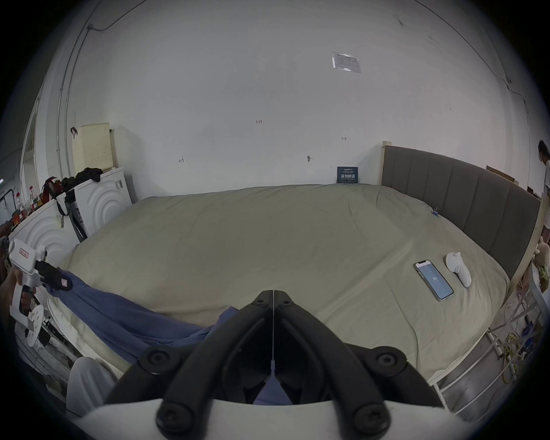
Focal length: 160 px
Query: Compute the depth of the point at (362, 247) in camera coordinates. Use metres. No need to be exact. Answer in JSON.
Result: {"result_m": 0.45}
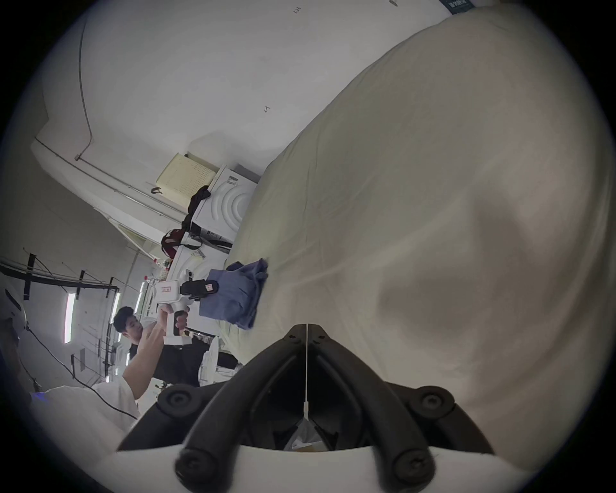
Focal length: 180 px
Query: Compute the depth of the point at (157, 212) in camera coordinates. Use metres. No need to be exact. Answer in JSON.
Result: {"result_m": 1.59}
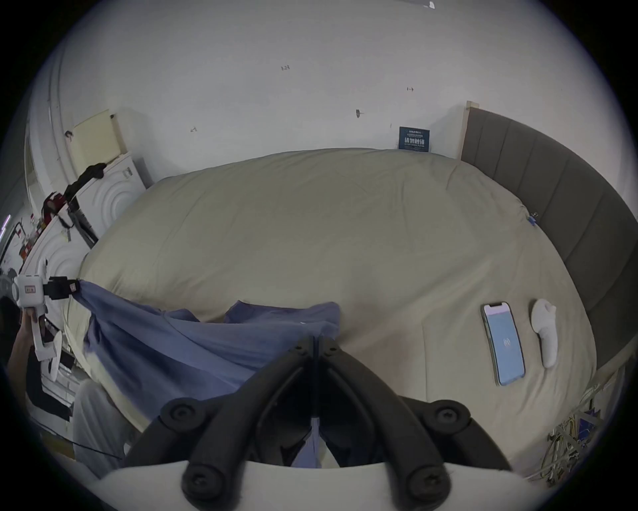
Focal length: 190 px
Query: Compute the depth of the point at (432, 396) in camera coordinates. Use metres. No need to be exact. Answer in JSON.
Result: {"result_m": 0.17}
